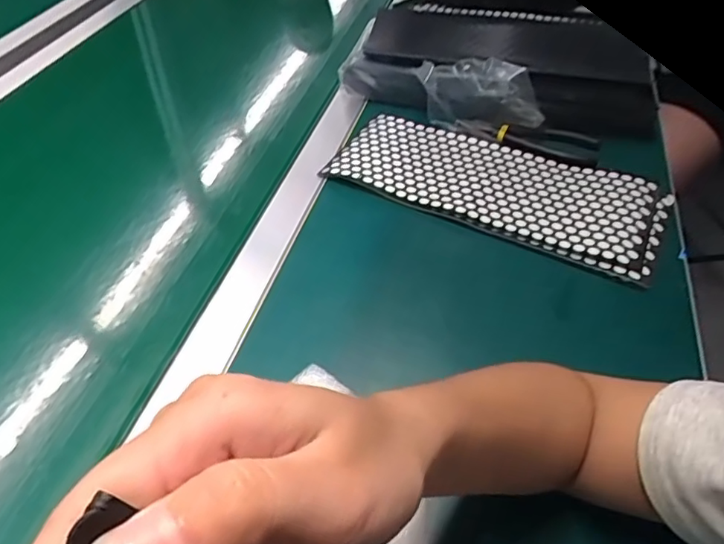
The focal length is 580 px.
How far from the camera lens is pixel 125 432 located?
16.12 inches

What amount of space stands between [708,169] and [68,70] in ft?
4.29

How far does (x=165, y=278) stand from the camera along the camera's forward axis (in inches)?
19.51

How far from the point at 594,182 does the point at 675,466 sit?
38.1 centimetres

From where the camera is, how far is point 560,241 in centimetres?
53.0

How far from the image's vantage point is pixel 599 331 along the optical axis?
1.709ft

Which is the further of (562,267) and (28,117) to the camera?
(28,117)

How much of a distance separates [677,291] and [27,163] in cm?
125.0

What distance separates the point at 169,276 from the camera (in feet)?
1.63

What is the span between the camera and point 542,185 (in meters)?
0.59

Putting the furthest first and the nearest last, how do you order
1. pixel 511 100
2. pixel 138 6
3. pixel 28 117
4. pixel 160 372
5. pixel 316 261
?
1. pixel 28 117
2. pixel 138 6
3. pixel 511 100
4. pixel 316 261
5. pixel 160 372

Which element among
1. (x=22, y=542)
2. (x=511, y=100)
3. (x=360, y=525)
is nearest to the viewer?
(x=360, y=525)

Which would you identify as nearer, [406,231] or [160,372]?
[160,372]

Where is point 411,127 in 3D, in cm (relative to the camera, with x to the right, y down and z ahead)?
(5.6, -16.4, 65.4)

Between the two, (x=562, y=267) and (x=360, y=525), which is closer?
(x=360, y=525)

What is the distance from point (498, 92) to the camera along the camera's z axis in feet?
2.06

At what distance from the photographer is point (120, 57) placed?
1.10m

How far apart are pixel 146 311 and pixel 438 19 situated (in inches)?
20.36

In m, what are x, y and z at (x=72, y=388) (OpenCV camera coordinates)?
(-0.213, 0.086, 0.425)

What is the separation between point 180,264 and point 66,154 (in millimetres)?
910

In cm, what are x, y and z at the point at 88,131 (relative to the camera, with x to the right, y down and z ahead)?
(-57.6, -29.6, 121.6)

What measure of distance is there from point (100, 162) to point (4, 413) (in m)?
0.97

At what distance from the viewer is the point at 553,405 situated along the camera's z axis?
11.73 inches
